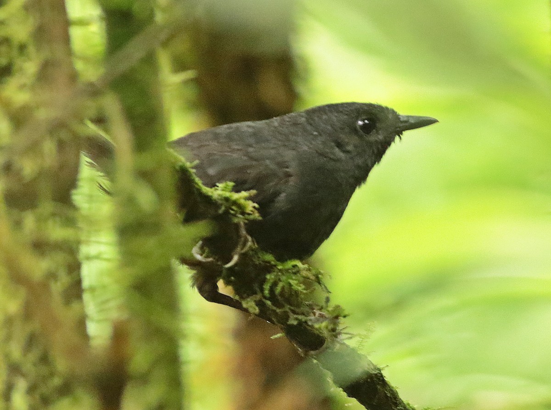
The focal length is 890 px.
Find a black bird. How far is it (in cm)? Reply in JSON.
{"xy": [288, 171], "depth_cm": 27.3}
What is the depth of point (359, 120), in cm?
30.8
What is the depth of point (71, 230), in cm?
16.7
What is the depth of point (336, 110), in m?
0.308
